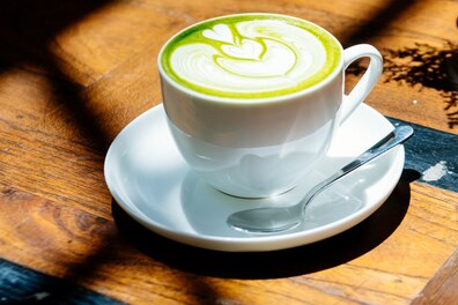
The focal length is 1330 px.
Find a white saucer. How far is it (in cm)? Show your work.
Pixel: (208, 208)
Opposite edges: (109, 187), (396, 183)
Size in the image = sqrt((396 - 109)**2 + (187 - 183)**2) = 287 px
True size ~ 15.3 cm
Depth = focal length * true size / size in the image = 1330 * 15.3 / 287 = 70.9 cm
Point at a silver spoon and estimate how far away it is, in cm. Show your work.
Pixel: (296, 210)
Opposite edges: (238, 229), (412, 129)
Size in the image = sqrt((412 - 238)**2 + (229 - 129)**2) = 201 px
True size ~ 10.4 cm
Depth = focal length * true size / size in the image = 1330 * 10.4 / 201 = 68.8 cm
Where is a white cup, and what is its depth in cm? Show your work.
Pixel: (260, 120)
Opposite edges: (175, 139), (378, 79)
Size in the image = sqrt((378 - 175)**2 + (139 - 79)**2) = 212 px
True size ~ 10.9 cm
Depth = focal length * true size / size in the image = 1330 * 10.9 / 212 = 68.4 cm
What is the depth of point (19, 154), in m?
0.764
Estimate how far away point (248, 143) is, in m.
0.678
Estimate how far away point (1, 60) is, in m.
0.876
